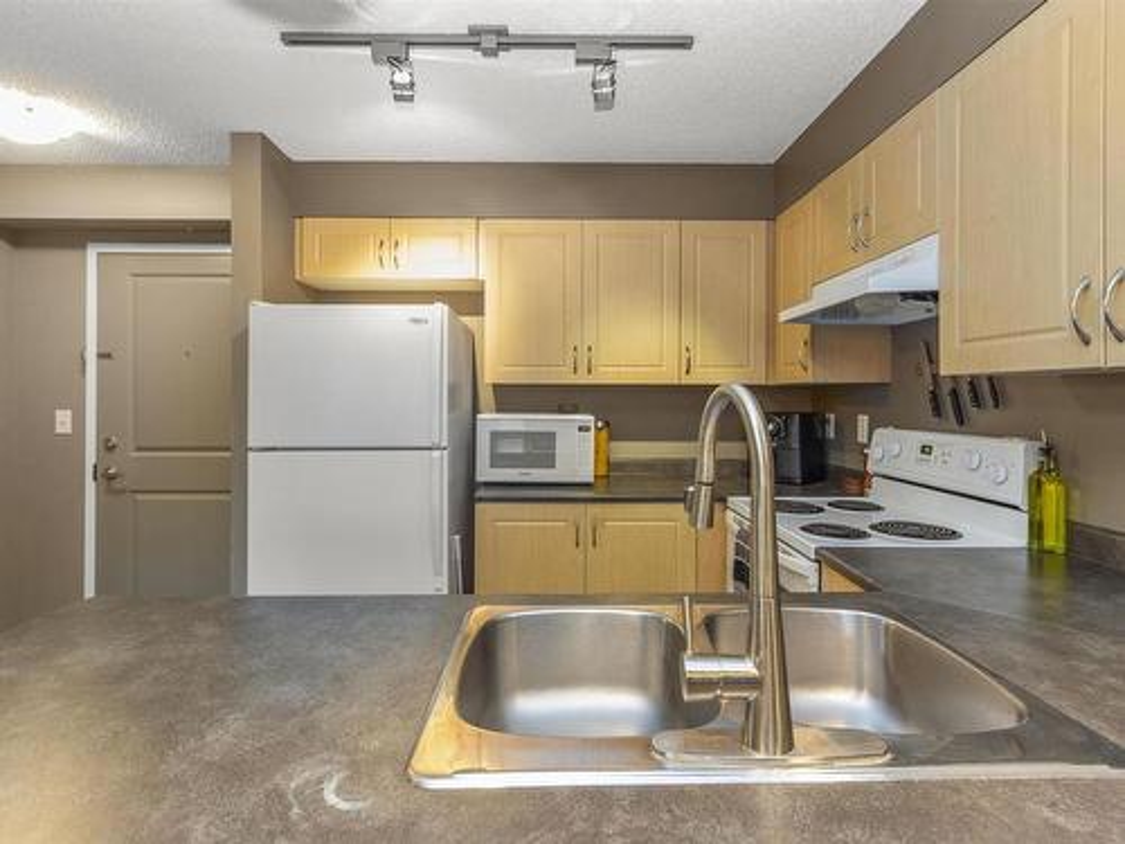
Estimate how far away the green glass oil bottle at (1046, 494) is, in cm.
161.1
